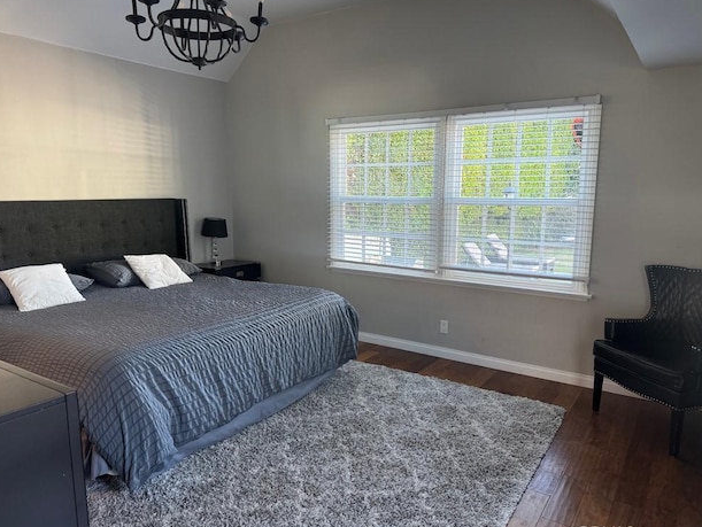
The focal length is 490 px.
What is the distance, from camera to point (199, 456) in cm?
256

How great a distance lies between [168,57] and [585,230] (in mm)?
3809

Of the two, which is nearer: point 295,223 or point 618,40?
point 618,40

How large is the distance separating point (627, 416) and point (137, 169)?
4.28 metres

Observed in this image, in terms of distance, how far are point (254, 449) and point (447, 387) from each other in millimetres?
1468

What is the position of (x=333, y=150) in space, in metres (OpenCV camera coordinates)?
(-0.16, -1.03, 4.52)

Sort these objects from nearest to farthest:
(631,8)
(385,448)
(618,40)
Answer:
1. (631,8)
2. (385,448)
3. (618,40)

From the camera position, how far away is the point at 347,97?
4.38 meters

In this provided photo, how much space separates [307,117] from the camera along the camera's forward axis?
4.63 m

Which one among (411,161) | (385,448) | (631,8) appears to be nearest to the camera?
(631,8)

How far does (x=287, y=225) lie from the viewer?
16.2ft

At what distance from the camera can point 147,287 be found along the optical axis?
12.5 feet

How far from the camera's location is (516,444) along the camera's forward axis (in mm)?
2704

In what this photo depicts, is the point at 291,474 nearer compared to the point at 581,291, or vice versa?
the point at 291,474

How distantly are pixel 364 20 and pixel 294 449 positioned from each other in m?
3.45

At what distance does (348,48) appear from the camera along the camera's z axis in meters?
4.31

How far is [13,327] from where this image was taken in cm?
273

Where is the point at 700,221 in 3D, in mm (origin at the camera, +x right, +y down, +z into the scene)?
(2164, -263, 3049)

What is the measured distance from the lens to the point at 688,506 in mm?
2183

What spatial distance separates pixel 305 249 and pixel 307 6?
2.15 metres

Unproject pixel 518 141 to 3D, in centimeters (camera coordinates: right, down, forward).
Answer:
(122, -89, 359)

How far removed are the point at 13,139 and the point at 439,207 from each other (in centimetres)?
322

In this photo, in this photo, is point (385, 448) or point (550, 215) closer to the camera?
point (385, 448)
